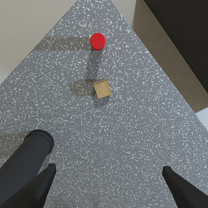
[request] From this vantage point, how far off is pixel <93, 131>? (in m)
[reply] 0.459
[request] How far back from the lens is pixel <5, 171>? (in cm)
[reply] 28.8
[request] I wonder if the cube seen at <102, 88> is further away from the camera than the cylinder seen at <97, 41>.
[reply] yes
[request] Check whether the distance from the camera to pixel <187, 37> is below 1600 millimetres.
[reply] yes
